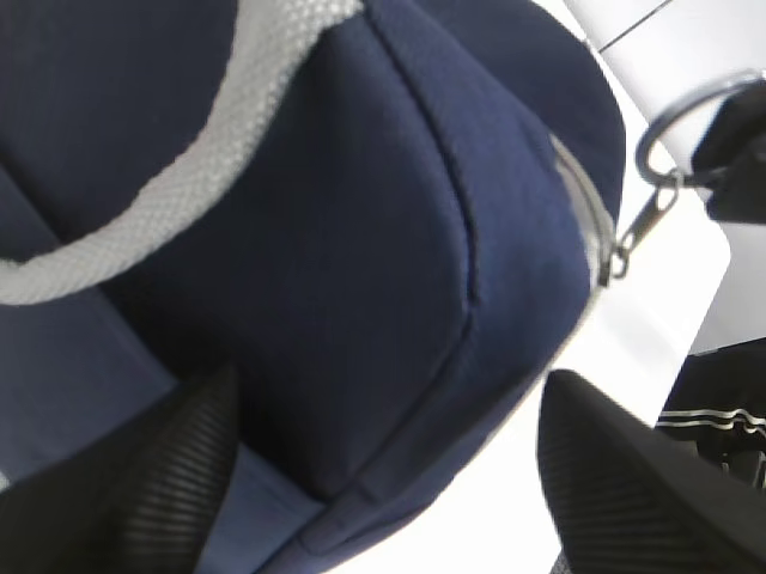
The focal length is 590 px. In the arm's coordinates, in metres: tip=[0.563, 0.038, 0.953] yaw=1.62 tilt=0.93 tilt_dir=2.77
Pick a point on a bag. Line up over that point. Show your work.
Bag: pixel (347, 203)
Spot straight below the gripper: (394, 422)
Gap right in the image ~ -0.026 m
Gap up in the image ~ 0.029 m
Image right, in the arm's axes = (cos(yaw), sin(yaw)) = (cos(1.62), sin(1.62)) = (-0.049, 0.999)
Image up, in the arm's axes = (-sin(yaw), cos(yaw)) = (-0.999, -0.049)
Move = gap right * image right + gap up * image up = -0.026 * (-0.049, 0.999) + 0.029 * (-0.999, -0.049) = (-0.028, -0.027) m
New position = tip + move = (0.563, 0.038) + (-0.028, -0.027) = (0.535, 0.011) m
Distance to move = sqrt((-0.028)**2 + (-0.027)**2) = 0.039 m
Lined up already (within 0.02 m)? 0.039 >= 0.02, so no
